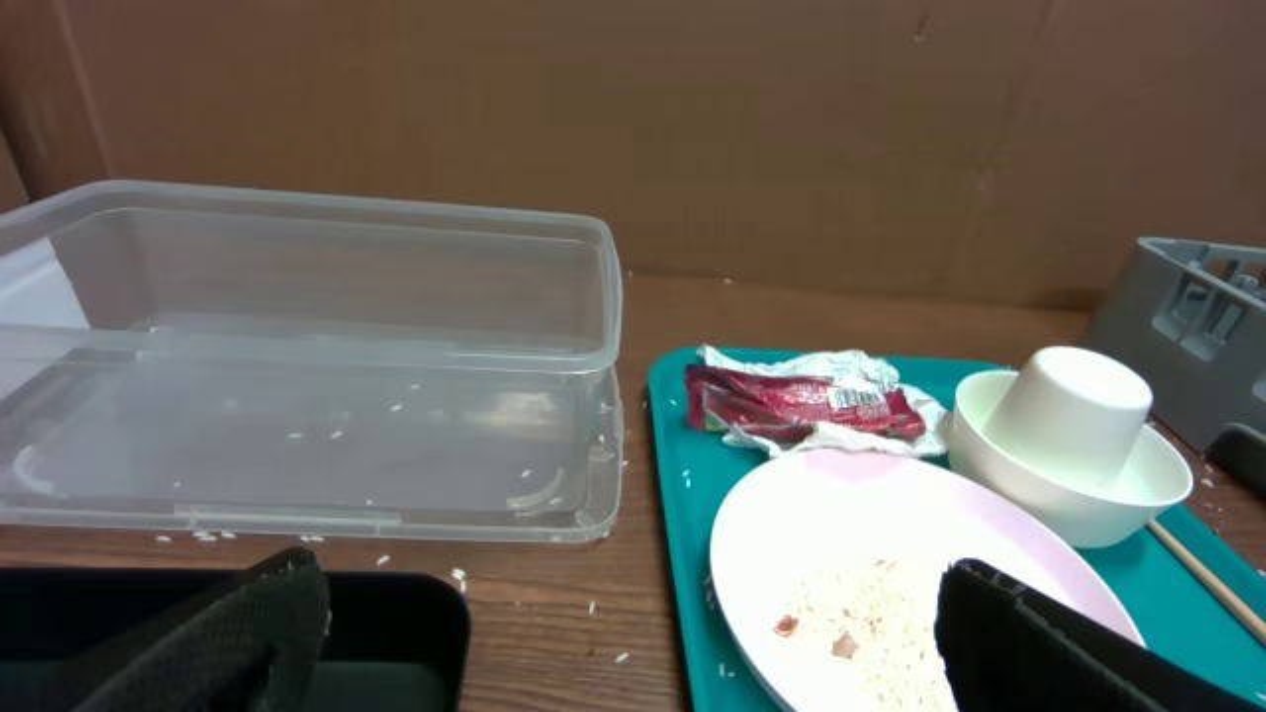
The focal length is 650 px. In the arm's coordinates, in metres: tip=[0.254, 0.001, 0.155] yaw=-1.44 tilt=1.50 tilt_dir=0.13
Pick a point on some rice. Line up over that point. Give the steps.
Rice: pixel (851, 592)
Going straight down, the gripper lands: below the image
Error right in the image ≈ 0.119 m
Error up in the image ≈ 0.138 m
Image right, in the arm's axes = (cos(yaw), sin(yaw)) = (cos(-1.44), sin(-1.44)) = (0.130, -0.991)
Image up, in the arm's axes = (-sin(yaw), cos(yaw)) = (0.991, 0.130)
Move = error right · image right + error up · image up = 0.119 · (0.130, -0.991) + 0.138 · (0.991, 0.130) = (0.152, -0.100) m
New position = tip + move = (0.254, 0.001) + (0.152, -0.100) = (0.406, -0.099) m
Distance to move = √(0.152² + (-0.100)²) = 0.182 m
Lined up before moving (within 0.02 m)? 0.182 ≥ 0.02, so no
